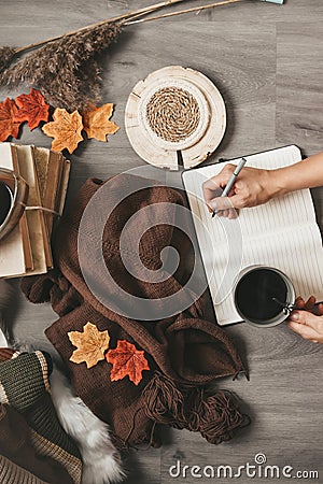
Find the distance between the dark ceramic mug at 264,296 and the camera.
Answer:
The depth is 1.28 m.
Find the distance between the scarf fringe at 194,409 and the camera.
Answer:
The depth is 1.36 m.
Find the distance between the brown knitted blanket and the camera.
Answer:
The depth is 1.35 m.
Find the distance between the round wicker trivet at 174,117 and the camera.
Answer:
The depth is 1.37 m.
Find the distance between the silver pen and the camera.
Answer:
The depth is 1.28 m.
